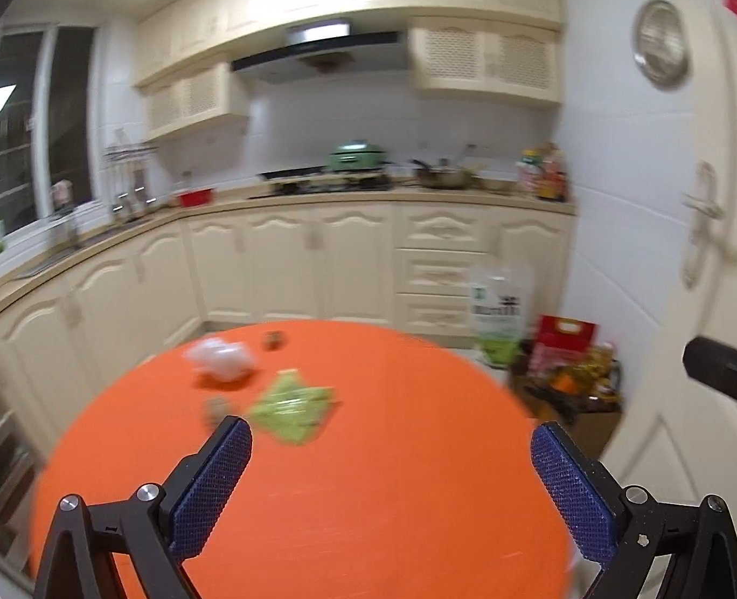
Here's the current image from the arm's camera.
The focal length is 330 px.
From this vantage point, how far off is the spot at (562, 64) (meters)? Reply in plain English. Along the camera's viewing axis, the spot at (562, 64) is 1.18 m out.
What is the Euclidean distance between the spot at (157, 111) and the spot at (624, 181) (meters)? Reply in plain English. The estimated distance from the spot at (624, 181) to the spot at (157, 111) is 2.53 m.
Camera-to-spot at (413, 118) range (meters)? Reply in plain English. From the lens, the spot at (413, 118) is about 1.77 m away.
The spot at (624, 181): more than 0.59 m from the lens or not? yes
Distance, the spot at (413, 118) to the spot at (592, 323) (meters)? Reply in plain English. From the spot at (413, 118) to the spot at (592, 323) it is 1.45 m.
Distance of the spot at (157, 111) from camera < 3.6 m? yes
Is the spot at (592, 323) out past 0.45 m from the camera? yes
How far would I have to move to get from the spot at (320, 112) to the spot at (562, 64) in a straight line (meters)? Reply in plain English. The vector from the spot at (320, 112) to the spot at (562, 64) has a length of 1.38 m.
